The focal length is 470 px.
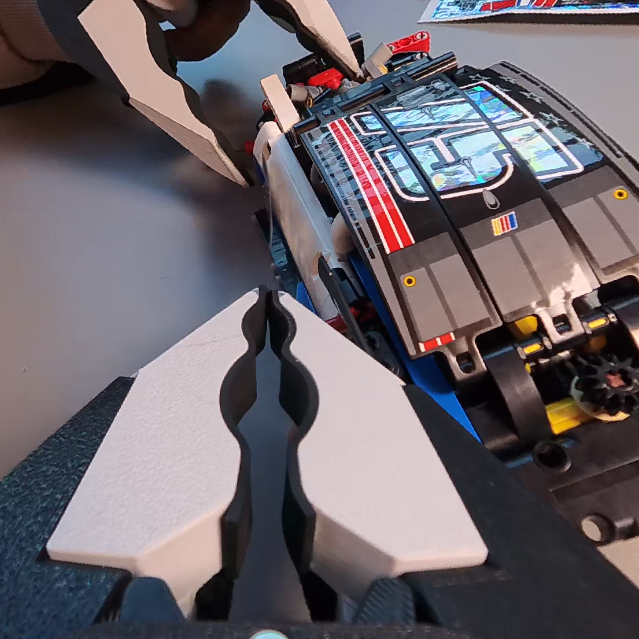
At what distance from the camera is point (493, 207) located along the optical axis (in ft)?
0.407

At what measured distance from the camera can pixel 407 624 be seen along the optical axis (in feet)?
0.173

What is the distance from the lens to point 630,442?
10.9 centimetres

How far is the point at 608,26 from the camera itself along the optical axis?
0.257 meters

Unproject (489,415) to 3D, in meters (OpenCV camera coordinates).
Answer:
(0.040, 0.024, 0.118)

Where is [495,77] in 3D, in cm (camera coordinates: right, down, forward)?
(5.3, -7.5, 15.5)

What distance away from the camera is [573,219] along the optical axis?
121 mm

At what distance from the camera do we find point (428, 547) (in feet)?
0.215

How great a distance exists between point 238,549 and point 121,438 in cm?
2.7

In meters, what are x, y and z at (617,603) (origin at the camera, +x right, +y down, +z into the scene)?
(0.037, 0.036, 0.062)

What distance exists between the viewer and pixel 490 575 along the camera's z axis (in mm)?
63

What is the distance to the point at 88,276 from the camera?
0.235 meters

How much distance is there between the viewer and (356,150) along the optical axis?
14.4 centimetres
